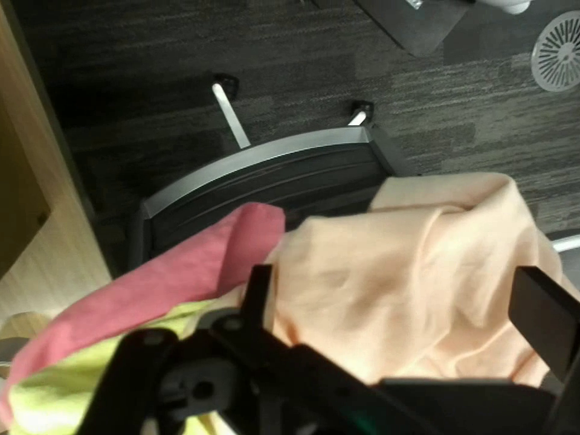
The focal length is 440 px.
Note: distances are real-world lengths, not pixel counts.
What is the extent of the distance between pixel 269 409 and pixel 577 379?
6.3cm

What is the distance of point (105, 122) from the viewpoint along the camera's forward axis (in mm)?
1236

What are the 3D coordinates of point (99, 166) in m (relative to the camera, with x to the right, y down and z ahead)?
(-0.539, -0.145, 1.285)

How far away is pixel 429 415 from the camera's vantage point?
3.30 inches

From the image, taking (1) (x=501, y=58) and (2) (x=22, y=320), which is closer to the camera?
(2) (x=22, y=320)

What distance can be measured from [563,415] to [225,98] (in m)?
1.15

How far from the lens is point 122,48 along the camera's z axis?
1.16 metres

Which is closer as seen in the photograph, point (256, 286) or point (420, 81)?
point (256, 286)

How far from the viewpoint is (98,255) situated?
1.960ft

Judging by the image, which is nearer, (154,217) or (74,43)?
(154,217)

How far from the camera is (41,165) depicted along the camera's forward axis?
0.54 m

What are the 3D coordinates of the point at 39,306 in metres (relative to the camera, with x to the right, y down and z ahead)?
(-0.339, 0.120, 0.618)

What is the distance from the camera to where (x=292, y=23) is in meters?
1.18

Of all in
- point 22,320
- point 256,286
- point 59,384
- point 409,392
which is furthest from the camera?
point 22,320

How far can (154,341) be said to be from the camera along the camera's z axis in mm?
106

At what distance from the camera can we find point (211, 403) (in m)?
0.11

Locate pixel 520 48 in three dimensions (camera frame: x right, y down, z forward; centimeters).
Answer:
(68.6, -50.3, 129.2)

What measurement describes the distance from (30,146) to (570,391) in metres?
0.57

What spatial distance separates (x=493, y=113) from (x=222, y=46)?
85.1cm

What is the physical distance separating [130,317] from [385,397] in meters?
0.20

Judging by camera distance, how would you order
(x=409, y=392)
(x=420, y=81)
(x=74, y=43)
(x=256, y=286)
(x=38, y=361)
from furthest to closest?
(x=420, y=81) > (x=74, y=43) > (x=38, y=361) > (x=256, y=286) > (x=409, y=392)

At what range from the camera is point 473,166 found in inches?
56.78

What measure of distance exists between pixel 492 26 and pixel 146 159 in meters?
1.07
